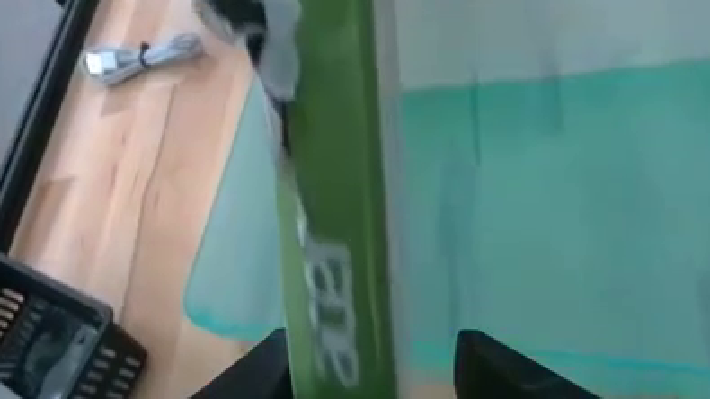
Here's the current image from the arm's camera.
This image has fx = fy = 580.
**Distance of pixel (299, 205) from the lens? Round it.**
Looks like 7cm.

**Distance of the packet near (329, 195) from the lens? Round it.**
Looks like 7cm.

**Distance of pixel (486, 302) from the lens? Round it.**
Looks like 27cm.

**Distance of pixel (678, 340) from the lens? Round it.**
Looks like 23cm.

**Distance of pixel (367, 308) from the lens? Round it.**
Looks like 7cm.

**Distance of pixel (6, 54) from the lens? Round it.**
Looks like 247cm.

